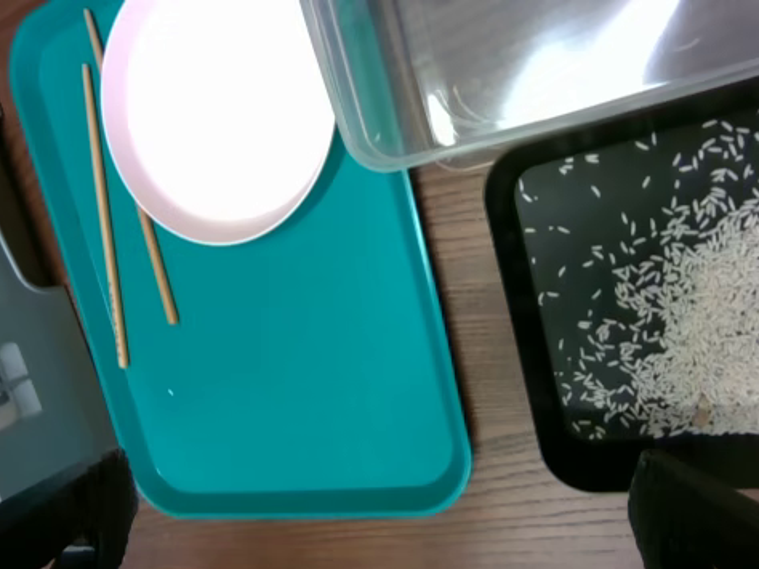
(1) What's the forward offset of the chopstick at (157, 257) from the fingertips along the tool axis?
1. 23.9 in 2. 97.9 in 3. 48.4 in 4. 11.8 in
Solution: 4.
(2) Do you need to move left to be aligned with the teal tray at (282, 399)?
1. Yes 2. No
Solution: 1.
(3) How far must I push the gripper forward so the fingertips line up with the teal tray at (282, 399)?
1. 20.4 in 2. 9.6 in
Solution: 2.
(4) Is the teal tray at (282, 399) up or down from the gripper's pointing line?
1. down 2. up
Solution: 1.
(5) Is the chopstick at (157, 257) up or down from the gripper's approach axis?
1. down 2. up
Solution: 1.
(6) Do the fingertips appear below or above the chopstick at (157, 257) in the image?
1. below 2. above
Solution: 1.
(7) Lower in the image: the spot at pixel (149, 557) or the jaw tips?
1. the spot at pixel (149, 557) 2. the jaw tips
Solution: 1.
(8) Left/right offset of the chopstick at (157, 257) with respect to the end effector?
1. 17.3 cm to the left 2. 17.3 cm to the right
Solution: 1.
